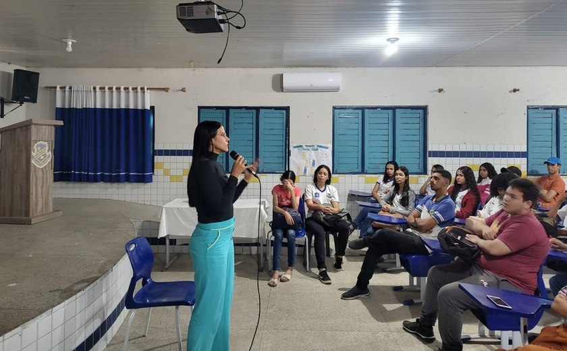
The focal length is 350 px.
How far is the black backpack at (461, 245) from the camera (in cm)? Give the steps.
Edge pixels: (438, 234), (480, 251)
Actual size ~ 30.8 cm
Size in the image = sqrt((480 - 438)**2 + (251 - 234)**2) = 45 px
Depth = focal length * actual size / size in the image = 350 * 30.8 / 45 = 239.6 cm
